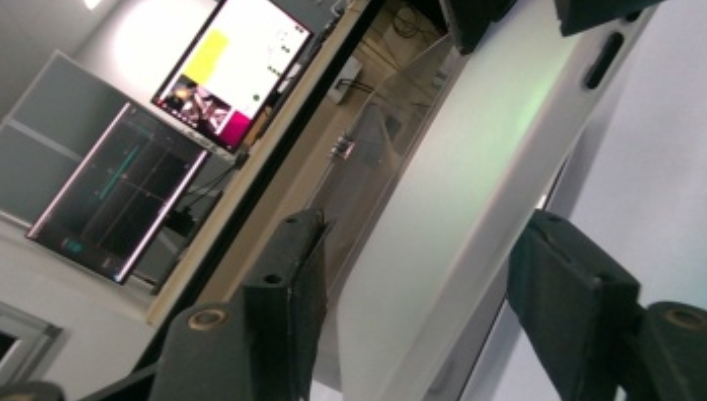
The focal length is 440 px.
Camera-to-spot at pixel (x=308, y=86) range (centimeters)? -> ~147.4 cm
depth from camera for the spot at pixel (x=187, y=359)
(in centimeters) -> ~6.1 cm
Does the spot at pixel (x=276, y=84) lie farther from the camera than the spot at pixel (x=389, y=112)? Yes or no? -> yes
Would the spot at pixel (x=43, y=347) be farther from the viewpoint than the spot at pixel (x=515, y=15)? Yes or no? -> yes
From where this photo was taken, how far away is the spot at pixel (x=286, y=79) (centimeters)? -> ~183.7 cm
